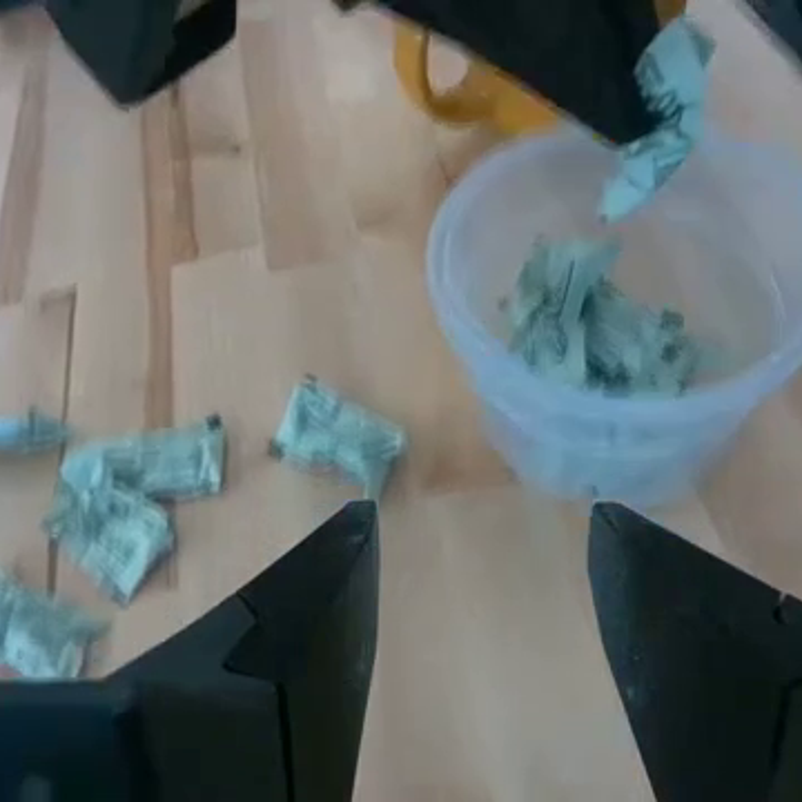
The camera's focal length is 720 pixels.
If the arms must not cross, with one working from the image's left and the other from its right, which object goes to the right arm, the amber mug or the pale green sachet at (10, 624)?
Answer:
The amber mug
Which answer, right or left, is the true side of the gripper where the pale green sachet at (10, 624) sits in the camera view?
Answer:
Left
